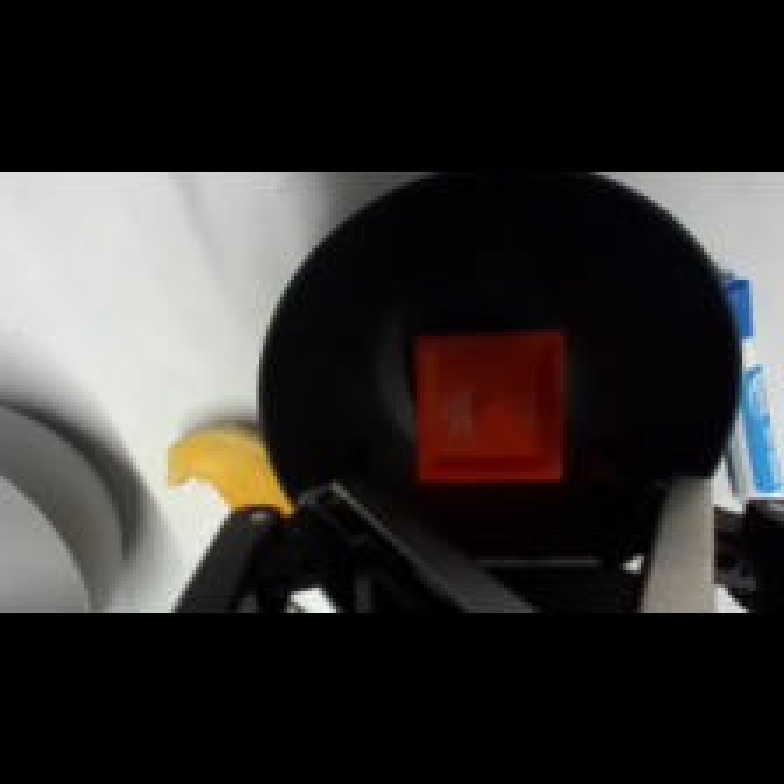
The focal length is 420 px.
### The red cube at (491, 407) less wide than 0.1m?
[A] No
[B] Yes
B

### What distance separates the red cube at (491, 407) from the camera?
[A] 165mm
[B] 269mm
A

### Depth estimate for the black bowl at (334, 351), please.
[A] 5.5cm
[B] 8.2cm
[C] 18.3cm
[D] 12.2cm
C

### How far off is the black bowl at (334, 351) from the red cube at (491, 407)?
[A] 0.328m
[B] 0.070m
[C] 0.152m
B

